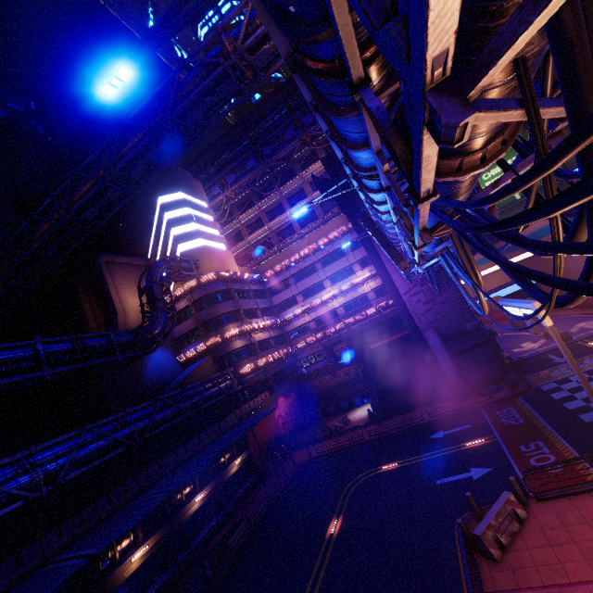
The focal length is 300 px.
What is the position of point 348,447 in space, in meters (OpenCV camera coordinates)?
(4.60, 13.23, 26.06)

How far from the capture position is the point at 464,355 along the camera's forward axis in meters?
26.0

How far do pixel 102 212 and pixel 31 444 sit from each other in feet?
84.6

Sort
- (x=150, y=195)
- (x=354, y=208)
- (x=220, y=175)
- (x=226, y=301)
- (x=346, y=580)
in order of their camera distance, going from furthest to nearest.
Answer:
1. (x=220, y=175)
2. (x=150, y=195)
3. (x=226, y=301)
4. (x=354, y=208)
5. (x=346, y=580)

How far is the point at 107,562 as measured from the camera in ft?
52.4

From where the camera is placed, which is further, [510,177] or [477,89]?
[510,177]

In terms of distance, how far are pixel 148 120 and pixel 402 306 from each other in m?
26.4

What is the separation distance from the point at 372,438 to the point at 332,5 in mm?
27552

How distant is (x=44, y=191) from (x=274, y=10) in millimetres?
68081

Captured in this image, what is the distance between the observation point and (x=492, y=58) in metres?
1.83

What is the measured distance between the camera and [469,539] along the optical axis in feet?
36.5

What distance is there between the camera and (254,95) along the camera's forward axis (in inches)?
3093

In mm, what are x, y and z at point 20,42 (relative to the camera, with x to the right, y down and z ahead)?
(-43463, -40103, 46750)

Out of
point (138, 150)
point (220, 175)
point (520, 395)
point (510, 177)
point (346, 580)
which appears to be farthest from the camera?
point (220, 175)

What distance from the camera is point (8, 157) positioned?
47594mm

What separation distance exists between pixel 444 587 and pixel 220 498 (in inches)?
724

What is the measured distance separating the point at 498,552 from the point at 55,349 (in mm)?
26019

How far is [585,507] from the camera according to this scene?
35.3ft

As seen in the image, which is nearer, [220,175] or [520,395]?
[520,395]

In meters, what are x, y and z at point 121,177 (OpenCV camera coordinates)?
(-10.93, -7.45, 18.56)

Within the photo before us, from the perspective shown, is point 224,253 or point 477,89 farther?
point 224,253

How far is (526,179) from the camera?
8.61 feet

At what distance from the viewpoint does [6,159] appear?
155 feet
